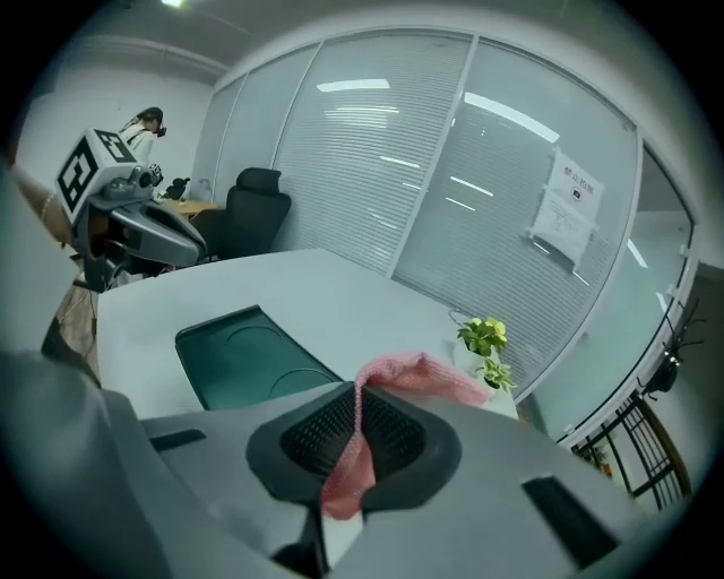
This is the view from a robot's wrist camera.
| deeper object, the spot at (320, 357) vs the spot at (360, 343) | The spot at (360, 343). |
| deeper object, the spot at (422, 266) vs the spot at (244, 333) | The spot at (422, 266). |
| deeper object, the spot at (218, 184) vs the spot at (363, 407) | The spot at (218, 184). |
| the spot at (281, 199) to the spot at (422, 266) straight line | 0.951 metres. |
